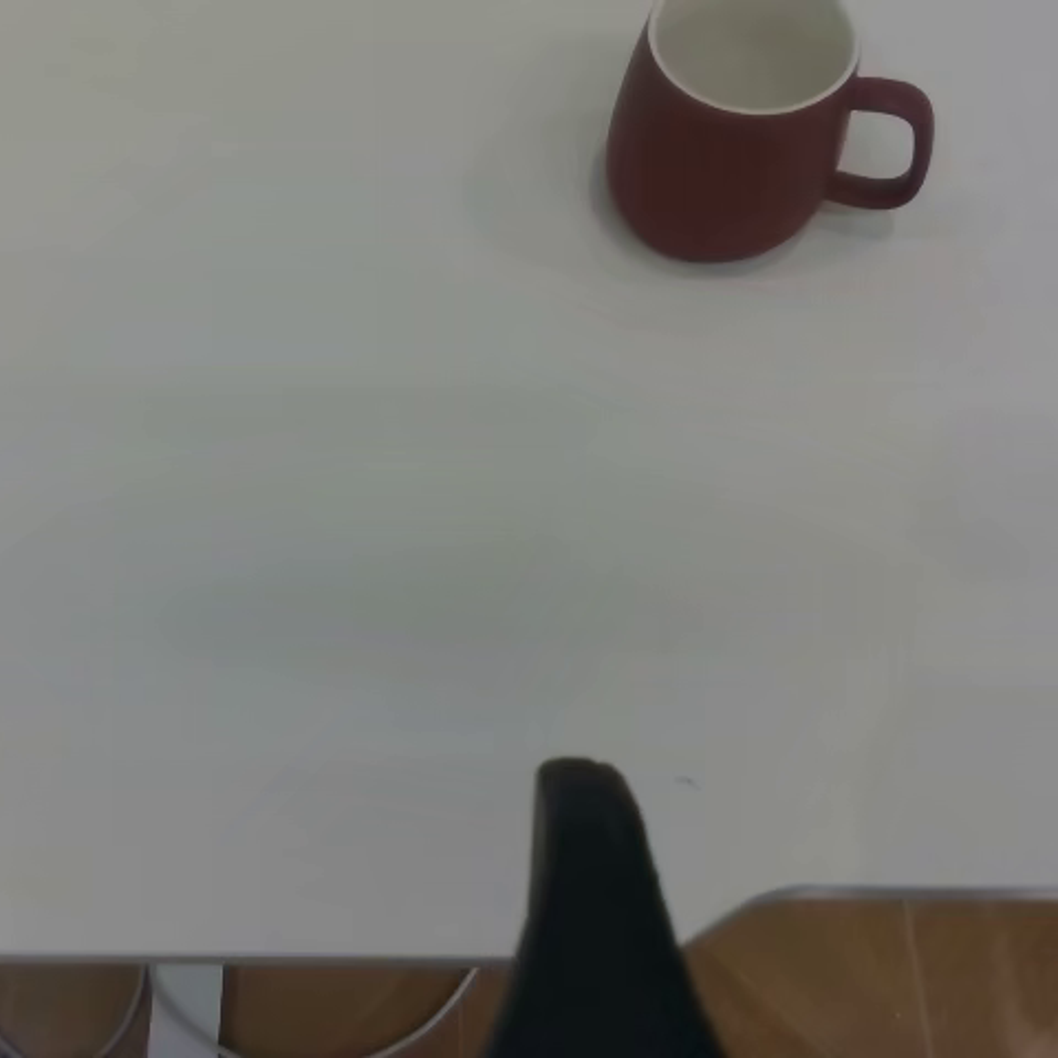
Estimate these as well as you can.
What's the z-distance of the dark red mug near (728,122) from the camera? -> 50.7 centimeters
